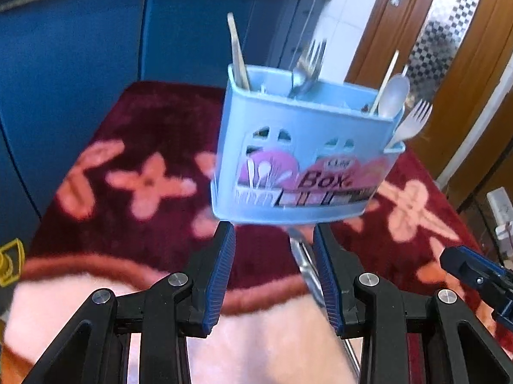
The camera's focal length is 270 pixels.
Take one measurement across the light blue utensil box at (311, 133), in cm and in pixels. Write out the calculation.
True span ~ 15.2 cm
Edge pixels: (298, 224), (320, 80)
Apparent span = sqrt((320 - 298)**2 + (224 - 80)**2) = 146 px
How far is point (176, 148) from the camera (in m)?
0.32
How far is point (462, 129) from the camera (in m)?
1.34
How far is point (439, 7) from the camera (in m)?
1.10
